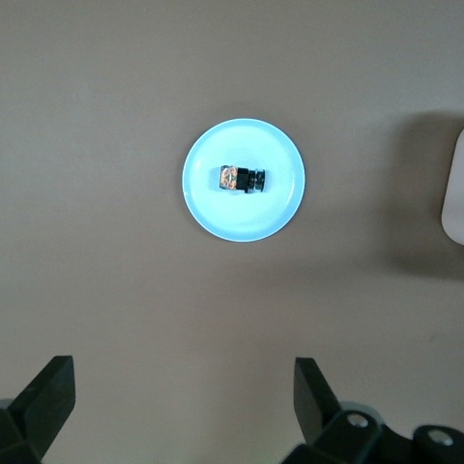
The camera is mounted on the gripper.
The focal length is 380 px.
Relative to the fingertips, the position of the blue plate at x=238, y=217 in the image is higher.
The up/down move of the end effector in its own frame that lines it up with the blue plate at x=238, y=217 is 55 mm up.
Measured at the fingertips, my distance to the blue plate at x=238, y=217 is 442 mm.
